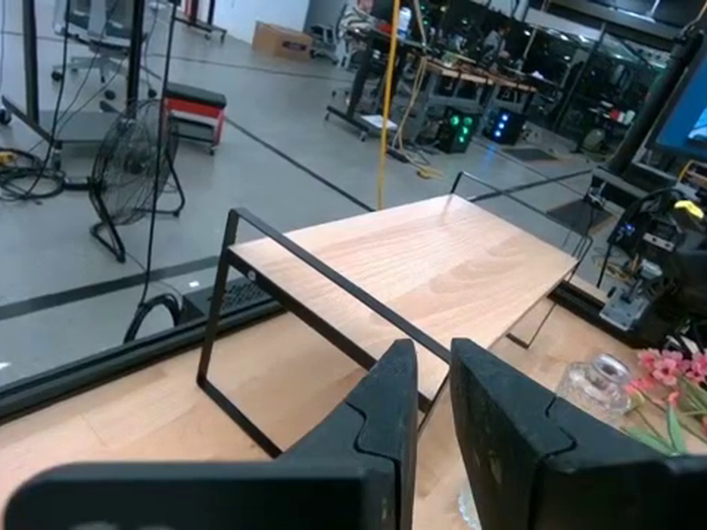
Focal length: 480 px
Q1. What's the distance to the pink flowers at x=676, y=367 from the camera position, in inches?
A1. about 26.2in

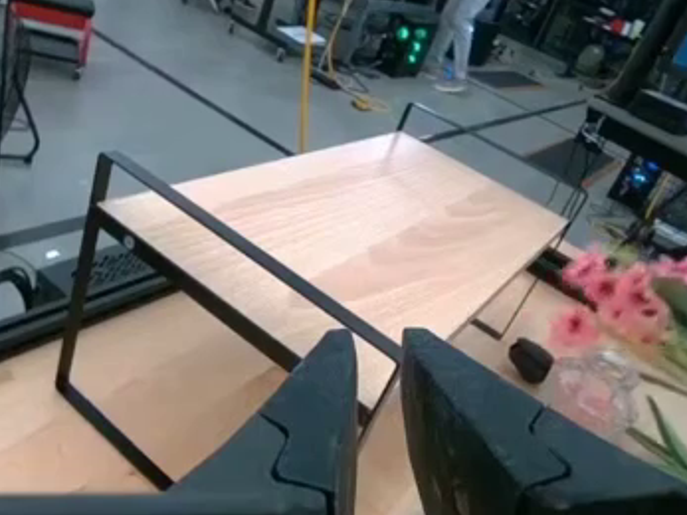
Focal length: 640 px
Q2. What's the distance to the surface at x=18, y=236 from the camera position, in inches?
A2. about 75.1in

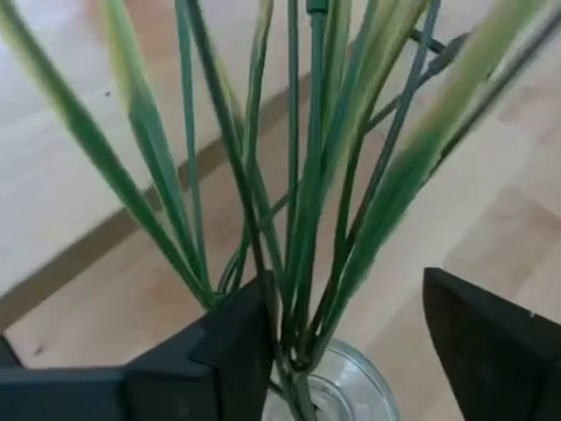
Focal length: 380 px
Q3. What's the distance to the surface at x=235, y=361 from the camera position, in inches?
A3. about 2.7in

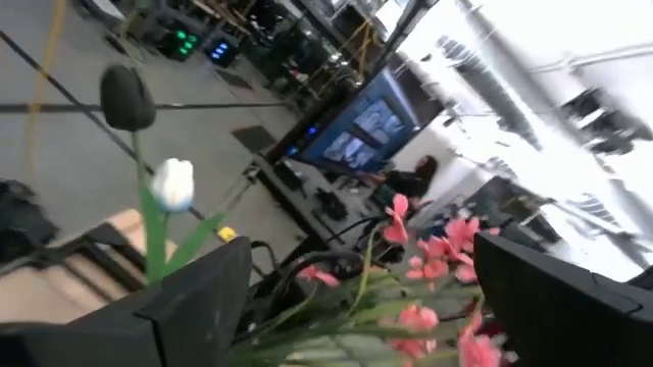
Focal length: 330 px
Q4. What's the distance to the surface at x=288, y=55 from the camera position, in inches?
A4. about 194.0in

